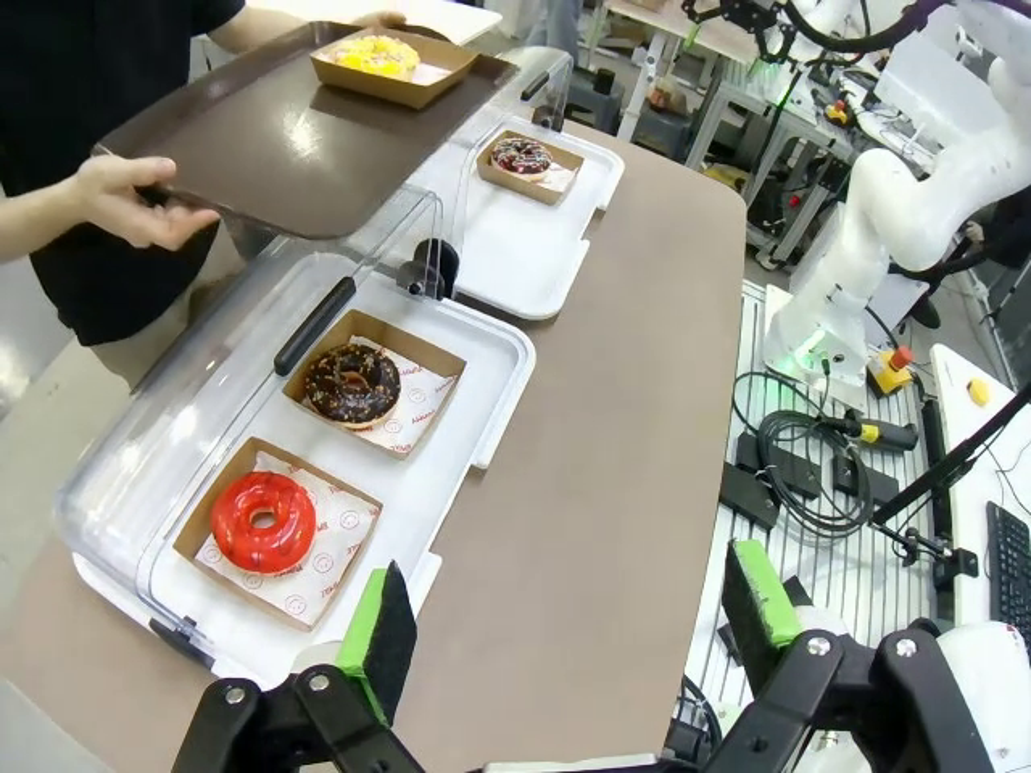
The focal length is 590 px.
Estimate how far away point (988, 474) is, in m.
0.826
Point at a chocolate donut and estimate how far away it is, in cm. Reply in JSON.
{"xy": [351, 385], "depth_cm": 55.7}
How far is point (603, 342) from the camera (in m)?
0.705
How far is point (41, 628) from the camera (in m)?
0.369
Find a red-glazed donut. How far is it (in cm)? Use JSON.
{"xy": [274, 548], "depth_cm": 44.1}
